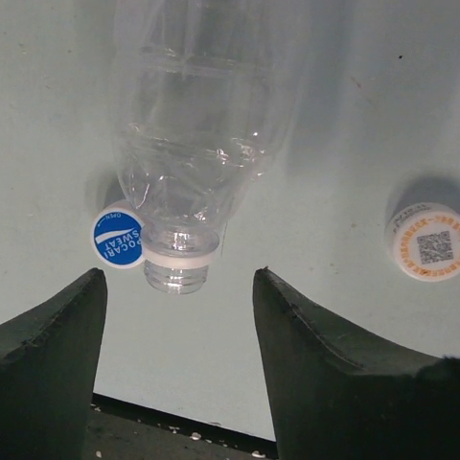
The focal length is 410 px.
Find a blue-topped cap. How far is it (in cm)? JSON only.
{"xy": [116, 225], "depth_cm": 18.3}
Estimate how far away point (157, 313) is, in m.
0.206
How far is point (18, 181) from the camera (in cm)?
20.7
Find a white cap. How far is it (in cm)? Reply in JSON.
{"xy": [429, 234], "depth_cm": 15.6}
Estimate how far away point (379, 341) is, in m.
0.085
